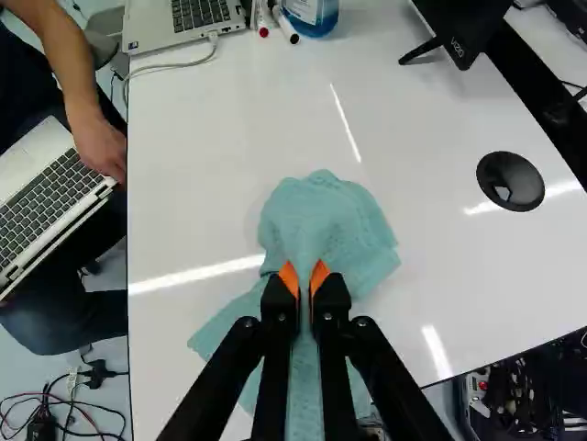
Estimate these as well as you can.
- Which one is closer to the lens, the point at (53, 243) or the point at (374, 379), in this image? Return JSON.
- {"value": "point at (374, 379)"}
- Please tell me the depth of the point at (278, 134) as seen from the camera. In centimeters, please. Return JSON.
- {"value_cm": 32.0}
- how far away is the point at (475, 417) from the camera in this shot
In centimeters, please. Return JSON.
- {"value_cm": 73.9}
